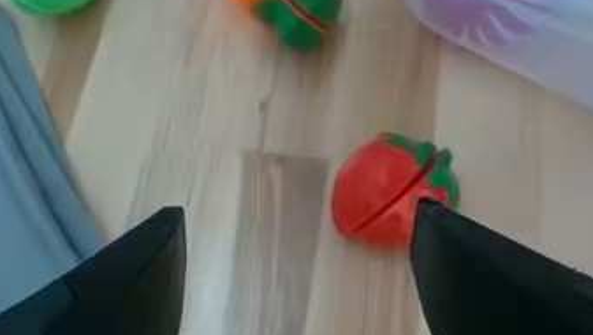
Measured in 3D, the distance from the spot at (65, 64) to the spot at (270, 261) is 6.1 inches.
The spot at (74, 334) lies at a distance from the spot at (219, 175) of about 8.0 inches.
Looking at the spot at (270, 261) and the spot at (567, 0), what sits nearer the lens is the spot at (567, 0).
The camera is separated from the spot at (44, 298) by 2.7 inches.
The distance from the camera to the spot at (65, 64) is 11.5 inches.
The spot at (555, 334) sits 2.7 inches from the camera.
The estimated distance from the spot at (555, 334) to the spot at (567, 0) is 5.6 inches.
